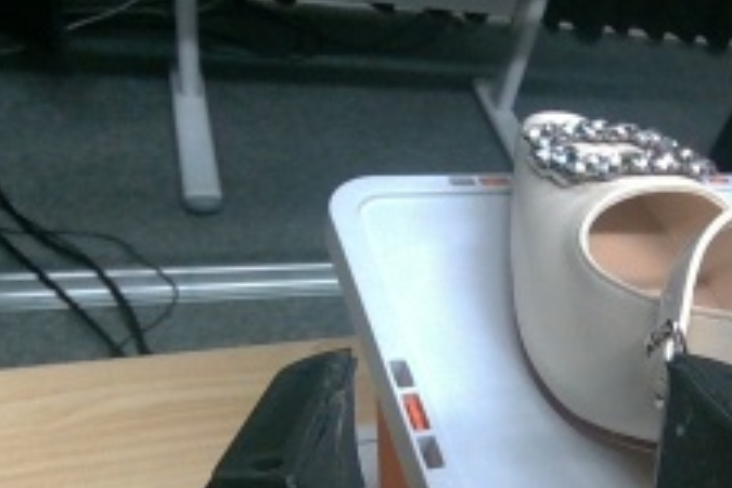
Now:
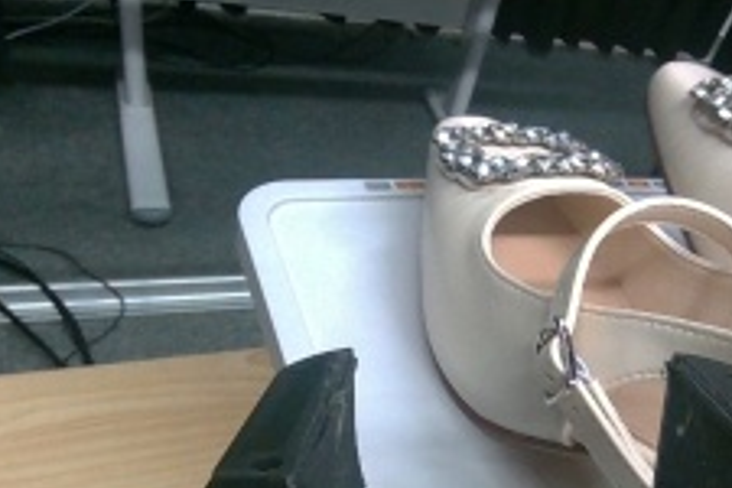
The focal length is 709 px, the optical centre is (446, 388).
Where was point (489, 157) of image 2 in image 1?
[584, 155]
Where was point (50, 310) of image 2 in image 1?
[106, 297]
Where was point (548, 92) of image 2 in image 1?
[597, 81]
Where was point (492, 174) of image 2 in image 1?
[588, 171]
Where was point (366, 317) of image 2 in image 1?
[456, 313]
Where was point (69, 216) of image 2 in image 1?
[125, 204]
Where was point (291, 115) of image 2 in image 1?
[339, 105]
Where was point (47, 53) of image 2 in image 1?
[103, 44]
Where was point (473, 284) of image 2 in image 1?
[571, 283]
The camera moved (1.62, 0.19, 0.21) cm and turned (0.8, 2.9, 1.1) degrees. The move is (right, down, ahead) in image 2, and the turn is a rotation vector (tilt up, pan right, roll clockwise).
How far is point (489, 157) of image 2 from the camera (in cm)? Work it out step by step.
Same point in image 1: (584, 155)
Lens distortion: small
Corrected for the turn = (584, 155) rotated by (-0.8, -2.9, -1.1) degrees = (542, 166)
Disparity in x = 542 − 489 = 53 px
Pixels from centre = 542 − 446 = 96 px
Depth = (focal length × move right − pixels from centre × move ahead) / disparity = (709 × 1.62 − 96 × 0.21) / 53 = (1148.58 − 20.16) / 53 = 1128.42 / 53 = 21.3 cm
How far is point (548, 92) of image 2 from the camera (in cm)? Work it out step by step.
Same point in image 1: (597, 81)
Lens distortion: small
Corrected for the turn = (597, 81) rotated by (-0.8, -2.9, -1.1) degrees = (553, 93)
Disparity in x = 553 − 548 = 5 px, too small to triangulate
Depth ≈ 203.5 cm
